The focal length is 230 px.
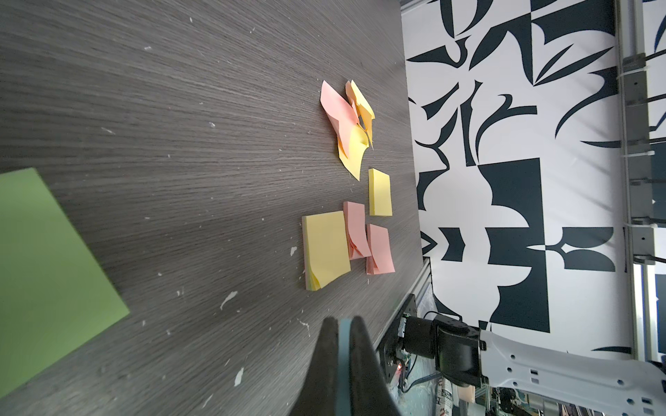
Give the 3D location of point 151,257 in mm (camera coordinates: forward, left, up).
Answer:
(140, 113, -32)

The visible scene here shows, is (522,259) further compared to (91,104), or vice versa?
(522,259)

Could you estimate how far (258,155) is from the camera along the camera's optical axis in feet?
0.690

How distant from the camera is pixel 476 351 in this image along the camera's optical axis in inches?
14.92

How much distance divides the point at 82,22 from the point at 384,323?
18.72 inches

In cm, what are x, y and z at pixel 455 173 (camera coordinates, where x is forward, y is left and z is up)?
(68.9, -34.5, 7.4)

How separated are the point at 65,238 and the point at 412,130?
2.505 feet

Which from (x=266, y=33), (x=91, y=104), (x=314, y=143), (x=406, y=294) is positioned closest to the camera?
(x=91, y=104)

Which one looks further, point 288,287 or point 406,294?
point 406,294

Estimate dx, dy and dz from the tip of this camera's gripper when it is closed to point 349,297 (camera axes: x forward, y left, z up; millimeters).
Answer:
(234, -14, -79)

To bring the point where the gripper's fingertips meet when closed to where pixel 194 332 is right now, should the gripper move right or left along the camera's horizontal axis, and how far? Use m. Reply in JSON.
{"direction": "left", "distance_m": 0.098}

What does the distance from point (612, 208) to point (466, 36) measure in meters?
0.530

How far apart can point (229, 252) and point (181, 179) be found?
2.40 inches

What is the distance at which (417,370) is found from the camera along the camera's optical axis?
20.81 inches

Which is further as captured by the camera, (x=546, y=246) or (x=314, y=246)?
(x=546, y=246)

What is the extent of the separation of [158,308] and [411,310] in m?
0.498

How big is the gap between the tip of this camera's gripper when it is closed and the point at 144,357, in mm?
124

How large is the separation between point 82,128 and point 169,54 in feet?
0.227

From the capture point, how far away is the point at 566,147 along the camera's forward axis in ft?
1.829

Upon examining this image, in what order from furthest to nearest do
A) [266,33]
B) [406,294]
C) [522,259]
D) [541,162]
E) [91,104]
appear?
[522,259] → [541,162] → [406,294] → [266,33] → [91,104]

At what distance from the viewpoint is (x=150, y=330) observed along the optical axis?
138 millimetres

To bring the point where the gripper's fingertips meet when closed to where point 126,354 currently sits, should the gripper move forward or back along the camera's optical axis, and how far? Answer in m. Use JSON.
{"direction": "forward", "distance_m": 0.033}

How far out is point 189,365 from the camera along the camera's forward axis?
15.4cm

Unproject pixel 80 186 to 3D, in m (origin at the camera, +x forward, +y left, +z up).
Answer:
(0.117, 0.130, 0.006)

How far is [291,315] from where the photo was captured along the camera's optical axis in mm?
234

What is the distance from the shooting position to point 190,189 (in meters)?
0.160

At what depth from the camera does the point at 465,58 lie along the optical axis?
25.59 inches
